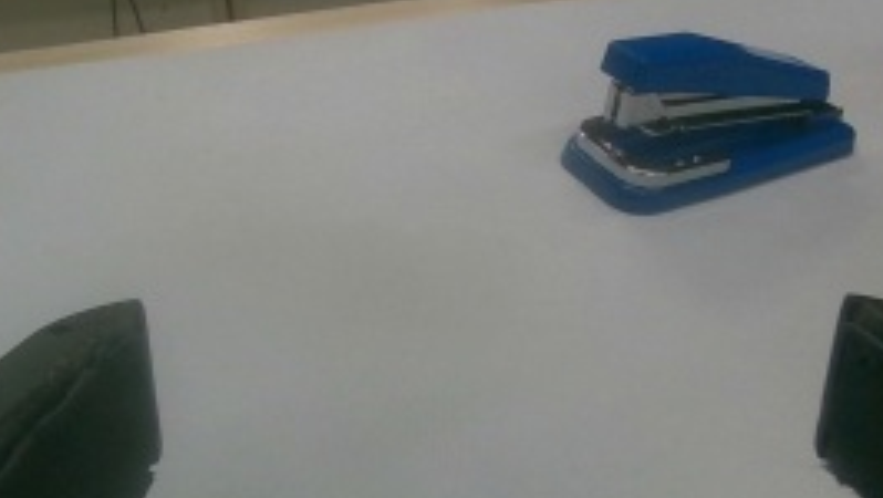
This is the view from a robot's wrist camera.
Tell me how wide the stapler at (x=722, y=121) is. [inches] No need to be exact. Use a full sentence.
The breadth of the stapler at (x=722, y=121) is about 3 inches.
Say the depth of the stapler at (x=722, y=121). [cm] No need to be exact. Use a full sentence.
From where the picture was taken, the stapler at (x=722, y=121) is about 30 centimetres away.
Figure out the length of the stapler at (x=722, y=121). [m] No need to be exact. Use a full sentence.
Taking its longest dimension, the stapler at (x=722, y=121) measures about 0.12 metres.
